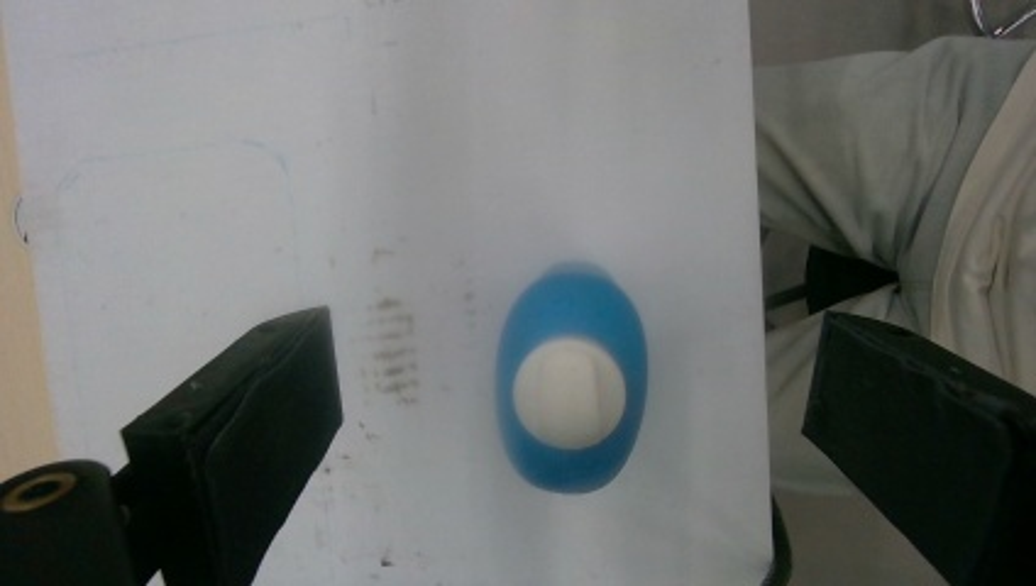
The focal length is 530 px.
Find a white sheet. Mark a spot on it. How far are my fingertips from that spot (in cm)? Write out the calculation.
Where the fingertips would meet: pixel (563, 328), depth ≈ 11.4 cm
White sheet: pixel (404, 159), depth ≈ 34.4 cm
Forward = object depth − fingertip depth = 34.4 − 11.4 = 23.0 cm
Right of the fingertips ≈ -8.4 cm
Down from the fingertips ≈ -9.4 cm
Straight-line distance = √(forward² + right² + down²) = √(23.0² + (-8.4)² + (-9.4)²) = 26.2 cm
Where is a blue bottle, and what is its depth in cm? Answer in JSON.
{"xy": [570, 372], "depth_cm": 14.8}
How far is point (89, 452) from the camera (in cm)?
38.5
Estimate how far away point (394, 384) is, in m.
0.356
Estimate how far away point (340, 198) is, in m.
0.351
